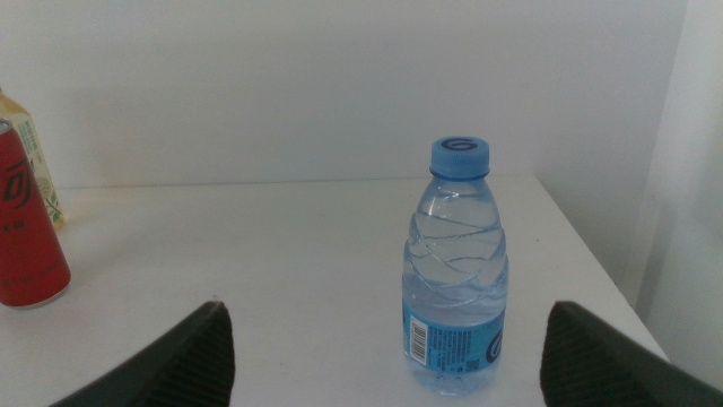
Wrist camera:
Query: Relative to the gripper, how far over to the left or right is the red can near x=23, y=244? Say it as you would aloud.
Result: left by twenty-eight centimetres
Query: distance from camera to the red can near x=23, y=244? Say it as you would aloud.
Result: forty-one centimetres
